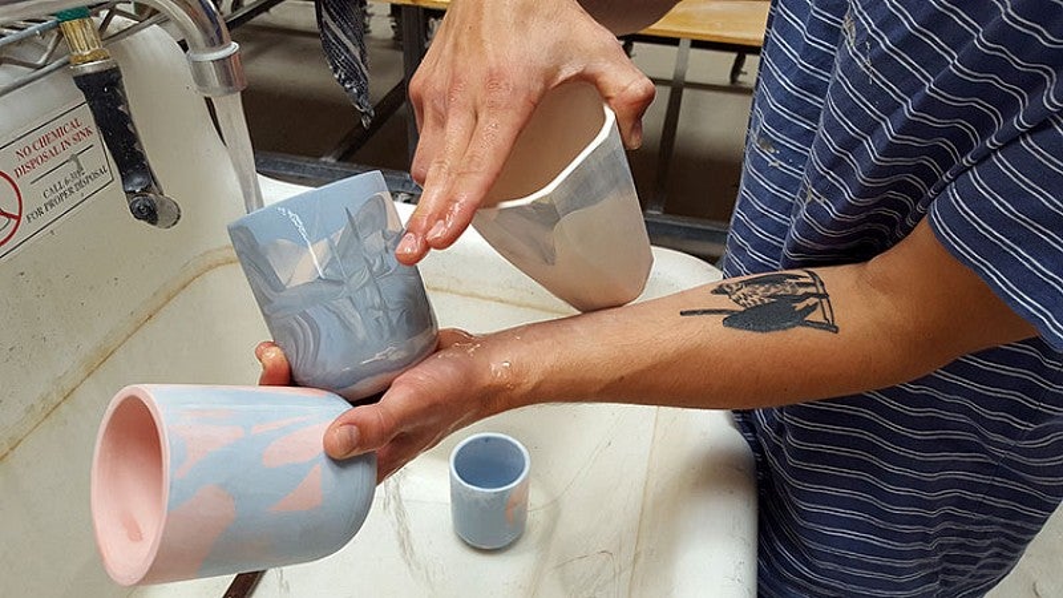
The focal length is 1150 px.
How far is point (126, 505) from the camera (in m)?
0.484
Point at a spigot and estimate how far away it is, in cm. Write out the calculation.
Pixel: (114, 117)
Endpoints: (69, 11), (160, 226)
Size in pixels = √((160 - 69)² + (226 - 11)²) = 233 px
Actual size ≈ 11.6 cm
Depth = focal length · actual size / size in pixels = 1150 · 11.6 / 233 = 57.3 cm
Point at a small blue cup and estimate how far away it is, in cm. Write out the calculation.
Pixel: (489, 489)
Endpoints: (488, 549), (490, 432)
Size in pixels = √((490 - 488)² + (549 - 432)²) = 117 px
Actual size ≈ 7.6 cm
Depth = focal length · actual size / size in pixels = 1150 · 7.6 / 117 = 74.7 cm
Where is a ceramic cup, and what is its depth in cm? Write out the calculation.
Pixel: (222, 483)
Endpoints: (92, 491), (374, 472)
Size in pixels = √((374 - 92)² + (491 - 472)²) = 283 px
Actual size ≈ 11.4 cm
Depth = focal length · actual size / size in pixels = 1150 · 11.4 / 283 = 46.3 cm
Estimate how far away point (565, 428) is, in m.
0.793
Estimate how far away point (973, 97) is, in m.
0.449
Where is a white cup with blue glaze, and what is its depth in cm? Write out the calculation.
Pixel: (338, 286)
Endpoints: (295, 196), (386, 387)
Size in pixels = √((386 - 295)² + (387 - 196)²) = 212 px
Actual size ≈ 8.9 cm
Depth = focal length · actual size / size in pixels = 1150 · 8.9 / 212 = 48.3 cm
